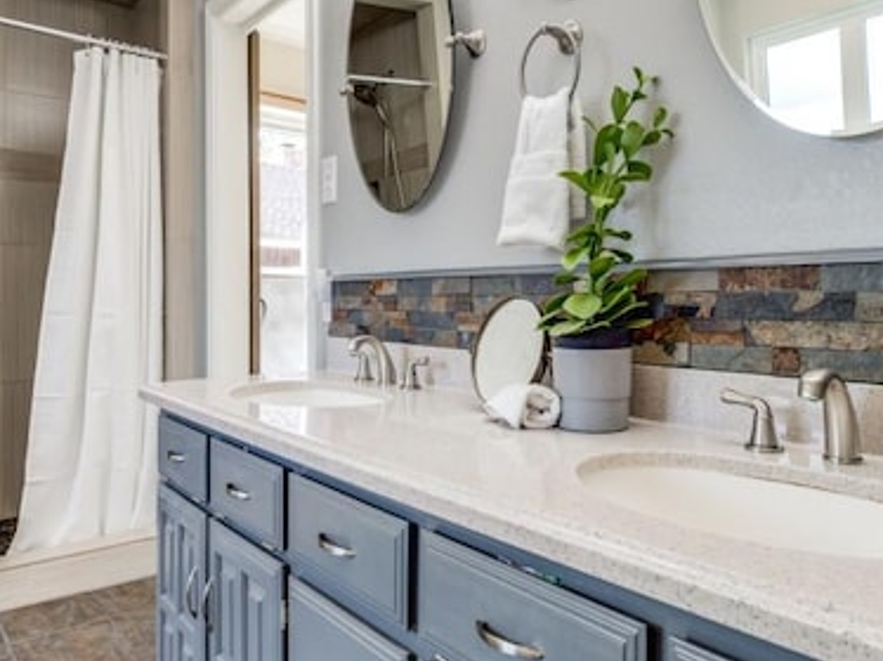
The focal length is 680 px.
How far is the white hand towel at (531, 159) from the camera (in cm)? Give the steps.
Edges: (559, 89), (536, 246)
True size: about 29.2 cm
Size in pixels = sqrt((559 - 536)^2 + (246 - 89)^2) = 159 px
Distance from the camera = focal length * true size / size in pixels = 680 * 29.2 / 159 = 124.9 cm
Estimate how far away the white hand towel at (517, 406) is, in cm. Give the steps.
Edges: (483, 406), (561, 406)
True size: about 12.4 cm
Size in pixels = 561 - 483 = 78 px
Distance from the camera = focal length * true size / size in pixels = 680 * 12.4 / 78 = 108.1 cm
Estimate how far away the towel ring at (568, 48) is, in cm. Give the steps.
Edges: (571, 21), (571, 97)
True size: about 14.4 cm
Size in pixels = 97 - 21 = 76 px
Distance from the camera = focal length * true size / size in pixels = 680 * 14.4 / 76 = 128.8 cm
